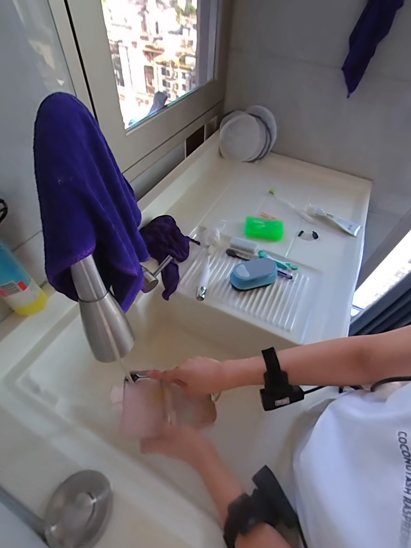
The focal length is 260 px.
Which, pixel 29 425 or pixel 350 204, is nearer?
pixel 29 425

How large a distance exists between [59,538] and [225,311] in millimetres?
433

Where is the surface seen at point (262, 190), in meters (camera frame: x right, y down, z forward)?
(0.262, -0.382, 1.178)

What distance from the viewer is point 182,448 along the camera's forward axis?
1.389 ft

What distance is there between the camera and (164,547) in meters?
0.336

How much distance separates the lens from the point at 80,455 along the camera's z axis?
1.288 feet

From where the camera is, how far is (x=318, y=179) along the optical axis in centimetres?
100.3

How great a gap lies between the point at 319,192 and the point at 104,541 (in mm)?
1160

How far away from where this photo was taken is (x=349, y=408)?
31.0cm

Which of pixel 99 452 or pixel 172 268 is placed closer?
pixel 99 452

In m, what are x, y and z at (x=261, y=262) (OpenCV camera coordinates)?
(0.137, -0.028, 0.630)

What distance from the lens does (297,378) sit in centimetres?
40.2

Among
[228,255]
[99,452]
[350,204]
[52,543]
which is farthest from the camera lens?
[350,204]

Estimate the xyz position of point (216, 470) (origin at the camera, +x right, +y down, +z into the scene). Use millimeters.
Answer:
(18, 309, 402)

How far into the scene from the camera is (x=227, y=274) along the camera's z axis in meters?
0.654

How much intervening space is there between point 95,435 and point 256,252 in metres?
0.526

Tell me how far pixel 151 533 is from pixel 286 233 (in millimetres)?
679

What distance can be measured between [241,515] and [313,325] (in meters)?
0.516

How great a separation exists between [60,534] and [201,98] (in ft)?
3.690

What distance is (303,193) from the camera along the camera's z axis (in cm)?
109.0

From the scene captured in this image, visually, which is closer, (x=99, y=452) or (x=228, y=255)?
(x=99, y=452)

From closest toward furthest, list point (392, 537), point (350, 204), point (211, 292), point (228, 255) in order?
point (392, 537)
point (211, 292)
point (228, 255)
point (350, 204)

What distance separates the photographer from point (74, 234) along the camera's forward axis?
0.717 feet
